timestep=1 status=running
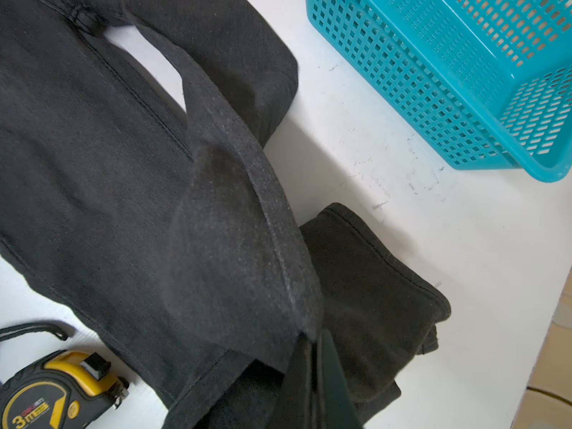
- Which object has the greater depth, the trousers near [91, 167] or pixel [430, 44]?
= pixel [430, 44]
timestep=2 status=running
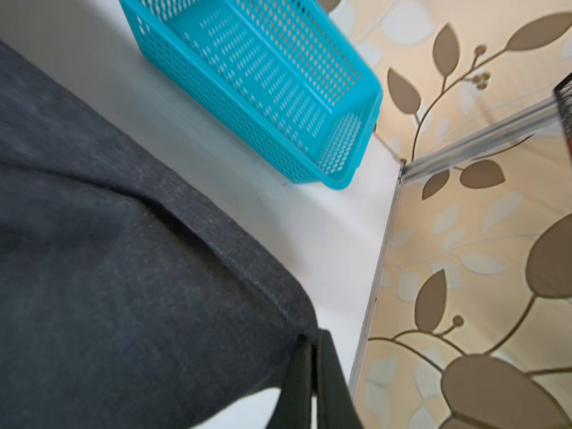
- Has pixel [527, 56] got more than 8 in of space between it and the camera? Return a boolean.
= true
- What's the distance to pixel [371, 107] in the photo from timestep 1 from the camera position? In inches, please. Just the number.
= 11.6
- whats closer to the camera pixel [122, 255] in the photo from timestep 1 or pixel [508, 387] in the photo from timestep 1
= pixel [122, 255] in the photo from timestep 1
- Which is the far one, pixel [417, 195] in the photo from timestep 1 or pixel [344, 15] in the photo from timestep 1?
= pixel [417, 195] in the photo from timestep 1
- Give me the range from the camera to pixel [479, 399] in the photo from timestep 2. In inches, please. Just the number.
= 11.2
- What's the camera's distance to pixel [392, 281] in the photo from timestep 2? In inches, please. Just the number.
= 19.5
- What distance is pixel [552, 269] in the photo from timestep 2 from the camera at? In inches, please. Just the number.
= 11.2
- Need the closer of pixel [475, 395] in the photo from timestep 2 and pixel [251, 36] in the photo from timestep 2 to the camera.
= pixel [475, 395] in the photo from timestep 2
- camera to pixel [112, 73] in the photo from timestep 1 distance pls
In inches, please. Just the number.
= 9.3
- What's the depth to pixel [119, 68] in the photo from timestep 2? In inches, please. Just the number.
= 12.5
